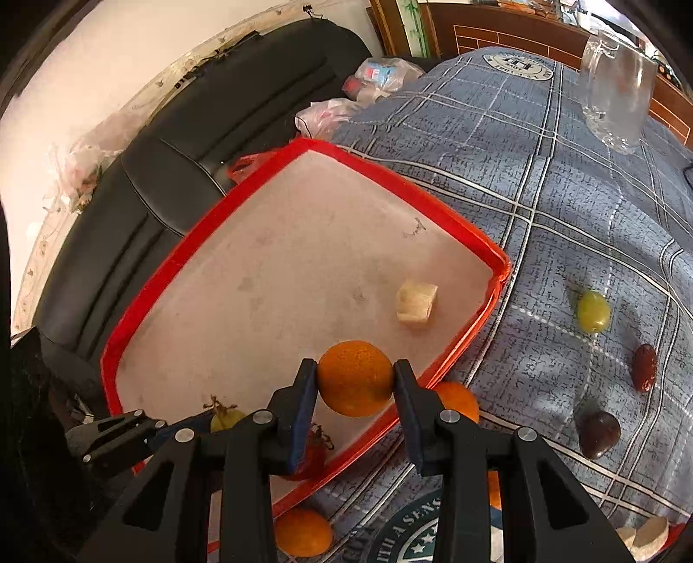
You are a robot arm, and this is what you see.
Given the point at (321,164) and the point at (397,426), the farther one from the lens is the point at (321,164).
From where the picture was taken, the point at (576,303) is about 12.9 centimetres away.
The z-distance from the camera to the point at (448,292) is 15.4 centimetres.
